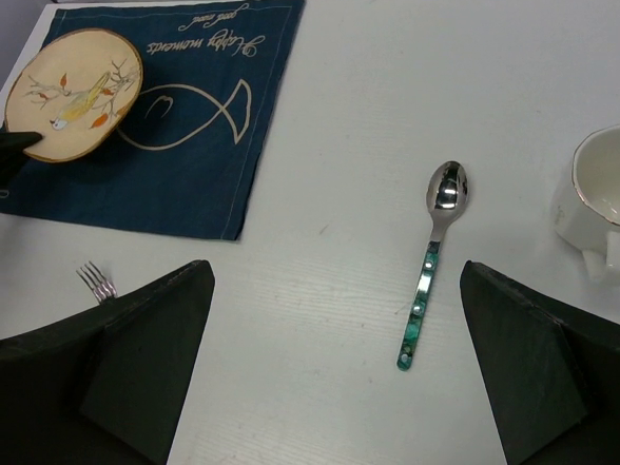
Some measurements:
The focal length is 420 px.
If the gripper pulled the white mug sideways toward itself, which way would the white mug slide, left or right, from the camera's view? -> Left
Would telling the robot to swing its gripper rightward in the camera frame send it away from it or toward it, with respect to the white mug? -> Toward it
